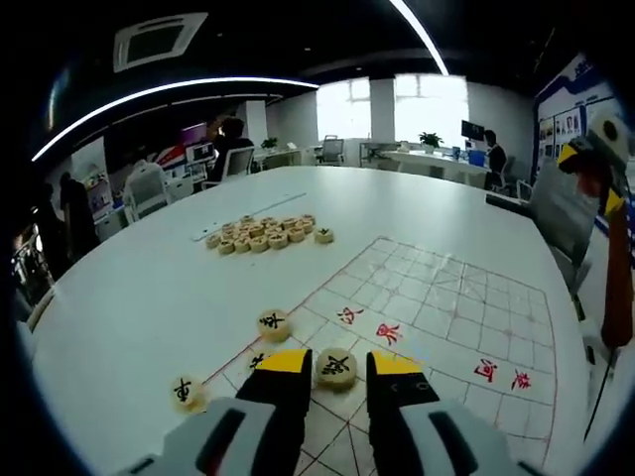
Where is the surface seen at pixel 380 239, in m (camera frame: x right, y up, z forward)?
(0.066, 0.024, 0.282)

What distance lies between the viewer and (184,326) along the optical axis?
0.517 ft

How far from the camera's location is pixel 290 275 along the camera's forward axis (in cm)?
22.4

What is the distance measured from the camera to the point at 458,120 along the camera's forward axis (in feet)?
9.913

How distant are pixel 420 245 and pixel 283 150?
14.479 ft

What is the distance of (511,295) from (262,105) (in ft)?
22.792

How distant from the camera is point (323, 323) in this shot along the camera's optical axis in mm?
164

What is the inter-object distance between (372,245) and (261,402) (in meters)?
0.233

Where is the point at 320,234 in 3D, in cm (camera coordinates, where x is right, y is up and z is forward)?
(-1.5, 2.9, 27.7)

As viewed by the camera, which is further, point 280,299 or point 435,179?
point 435,179

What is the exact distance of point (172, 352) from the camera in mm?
130

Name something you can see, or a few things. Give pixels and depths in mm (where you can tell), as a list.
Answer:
- chessboard (447, 317): 156 mm
- white worktop (148, 306)

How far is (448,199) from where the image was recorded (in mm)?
446

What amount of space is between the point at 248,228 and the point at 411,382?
0.317 metres

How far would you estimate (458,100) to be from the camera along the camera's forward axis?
2789 millimetres

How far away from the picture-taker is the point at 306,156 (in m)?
3.825

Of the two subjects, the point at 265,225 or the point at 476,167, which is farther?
the point at 476,167
